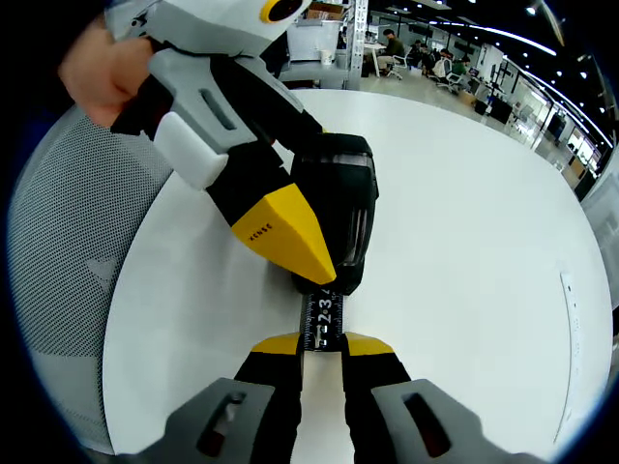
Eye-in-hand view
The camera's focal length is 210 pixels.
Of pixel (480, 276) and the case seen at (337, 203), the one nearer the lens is the case seen at (337, 203).
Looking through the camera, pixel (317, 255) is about 8.4 centimetres away.
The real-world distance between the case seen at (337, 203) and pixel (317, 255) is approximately 2.6 centimetres.
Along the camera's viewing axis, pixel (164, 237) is 16.8 centimetres out.
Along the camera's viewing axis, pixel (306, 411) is 9.5 centimetres out.
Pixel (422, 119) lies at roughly 30.5 centimetres from the camera.
